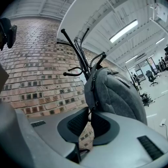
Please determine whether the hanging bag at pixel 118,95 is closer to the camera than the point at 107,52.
Yes.
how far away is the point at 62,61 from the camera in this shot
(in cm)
67.7 centimetres.
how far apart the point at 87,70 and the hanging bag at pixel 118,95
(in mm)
213 millimetres.
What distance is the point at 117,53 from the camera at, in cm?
228.7 centimetres.
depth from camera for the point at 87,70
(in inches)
10.6 inches.
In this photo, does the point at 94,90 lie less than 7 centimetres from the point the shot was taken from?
No.
